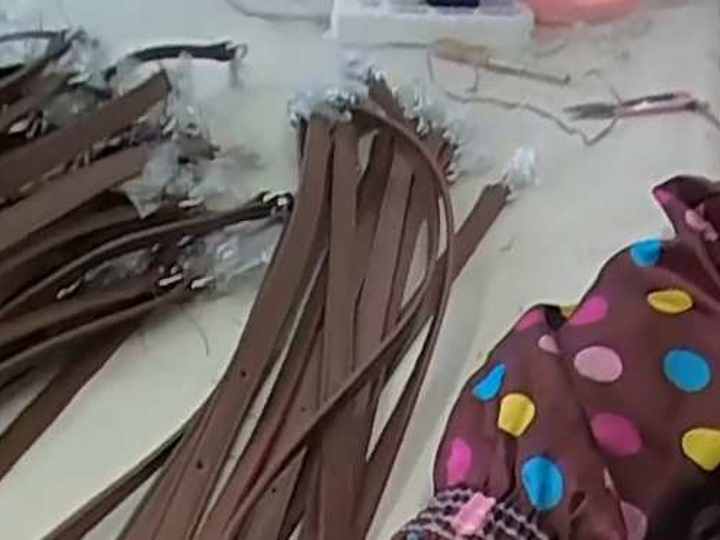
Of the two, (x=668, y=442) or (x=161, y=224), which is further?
(x=161, y=224)

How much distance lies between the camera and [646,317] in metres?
0.354

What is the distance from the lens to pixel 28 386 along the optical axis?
0.406 m

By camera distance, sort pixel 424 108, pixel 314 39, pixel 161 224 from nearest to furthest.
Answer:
pixel 161 224 < pixel 424 108 < pixel 314 39

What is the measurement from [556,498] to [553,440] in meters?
0.020

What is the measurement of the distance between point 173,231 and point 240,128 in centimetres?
20.5

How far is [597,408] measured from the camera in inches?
12.63

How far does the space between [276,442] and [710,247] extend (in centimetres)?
19.5

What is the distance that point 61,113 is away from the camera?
1.680ft

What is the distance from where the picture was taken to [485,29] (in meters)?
0.770

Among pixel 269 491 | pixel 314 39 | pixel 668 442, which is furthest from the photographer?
pixel 314 39

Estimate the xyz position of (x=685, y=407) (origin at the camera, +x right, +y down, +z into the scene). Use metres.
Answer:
(0.120, 0.051, 0.329)

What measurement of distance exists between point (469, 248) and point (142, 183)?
0.623 feet

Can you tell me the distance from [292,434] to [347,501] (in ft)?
0.136

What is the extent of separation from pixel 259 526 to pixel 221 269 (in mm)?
167

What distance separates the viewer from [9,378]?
0.390 m

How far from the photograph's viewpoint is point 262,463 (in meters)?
0.367

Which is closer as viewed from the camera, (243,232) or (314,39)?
(243,232)

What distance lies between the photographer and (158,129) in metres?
0.529

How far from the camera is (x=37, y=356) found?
0.395m

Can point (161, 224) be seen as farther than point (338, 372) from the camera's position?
Yes

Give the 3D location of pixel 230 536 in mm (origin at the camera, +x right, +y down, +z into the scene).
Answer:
(-49, 101, 338)

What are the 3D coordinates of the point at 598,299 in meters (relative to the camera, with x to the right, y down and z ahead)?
(0.098, 0.012, 0.368)
